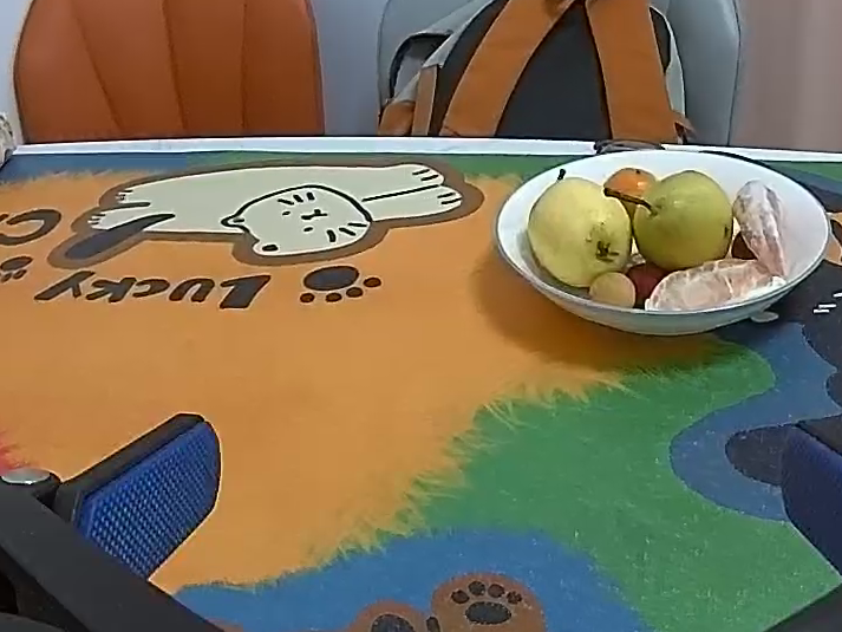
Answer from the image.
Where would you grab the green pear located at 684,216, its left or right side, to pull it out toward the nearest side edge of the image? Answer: Right
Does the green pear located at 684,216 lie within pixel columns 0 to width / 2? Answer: No
